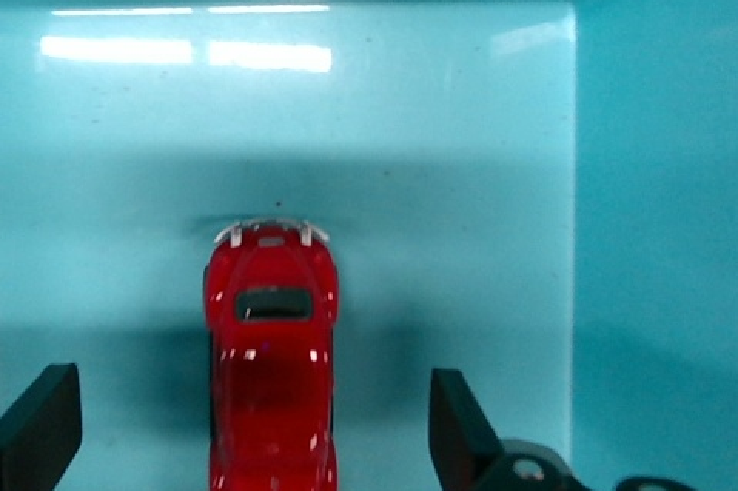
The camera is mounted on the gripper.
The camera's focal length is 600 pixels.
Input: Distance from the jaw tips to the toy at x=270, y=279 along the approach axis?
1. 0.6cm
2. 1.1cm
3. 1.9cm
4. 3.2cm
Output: 4
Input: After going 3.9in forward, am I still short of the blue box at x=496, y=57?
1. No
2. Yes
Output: 1
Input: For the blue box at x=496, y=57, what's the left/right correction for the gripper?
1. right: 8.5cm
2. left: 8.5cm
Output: 1
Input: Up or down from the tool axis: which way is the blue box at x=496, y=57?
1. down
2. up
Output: 2
